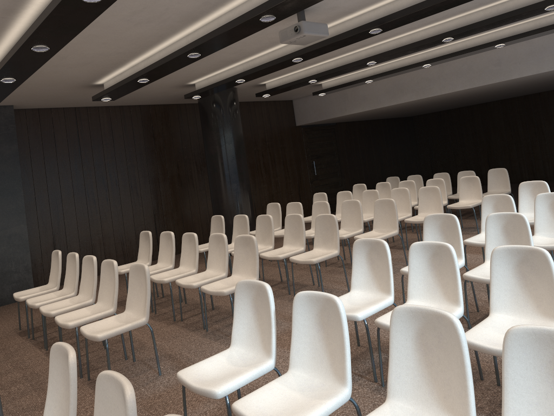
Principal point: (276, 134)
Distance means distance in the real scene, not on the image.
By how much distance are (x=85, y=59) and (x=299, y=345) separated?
14.4 feet

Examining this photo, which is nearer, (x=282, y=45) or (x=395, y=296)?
(x=395, y=296)

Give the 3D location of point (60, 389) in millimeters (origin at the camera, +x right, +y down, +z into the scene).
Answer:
(-1063, 1253, 2331)

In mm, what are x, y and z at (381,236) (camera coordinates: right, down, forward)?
(1352, 1320, 6125)

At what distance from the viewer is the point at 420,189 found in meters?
7.52

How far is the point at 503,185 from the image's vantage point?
8891mm

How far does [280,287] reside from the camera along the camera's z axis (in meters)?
6.16

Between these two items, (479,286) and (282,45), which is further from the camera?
(282,45)

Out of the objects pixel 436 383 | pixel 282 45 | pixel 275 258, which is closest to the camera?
pixel 436 383

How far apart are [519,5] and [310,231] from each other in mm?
4256

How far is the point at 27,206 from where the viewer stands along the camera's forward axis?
814 cm

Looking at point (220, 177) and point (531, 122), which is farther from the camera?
point (531, 122)

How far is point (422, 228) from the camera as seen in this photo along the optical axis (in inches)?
349

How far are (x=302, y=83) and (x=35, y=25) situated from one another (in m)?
5.27

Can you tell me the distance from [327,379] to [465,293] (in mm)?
2061

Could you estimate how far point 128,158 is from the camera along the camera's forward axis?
9420mm

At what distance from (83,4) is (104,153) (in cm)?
623

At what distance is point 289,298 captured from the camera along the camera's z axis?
18.4 feet

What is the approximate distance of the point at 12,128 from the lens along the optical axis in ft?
25.6

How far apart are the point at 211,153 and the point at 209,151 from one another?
0.08 meters

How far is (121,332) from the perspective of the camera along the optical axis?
3835 millimetres

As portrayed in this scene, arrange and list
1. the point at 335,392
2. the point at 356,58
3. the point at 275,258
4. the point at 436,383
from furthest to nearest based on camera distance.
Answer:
1. the point at 356,58
2. the point at 275,258
3. the point at 335,392
4. the point at 436,383

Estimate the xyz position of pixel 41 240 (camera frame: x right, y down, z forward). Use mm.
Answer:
(-4073, 1836, 8216)
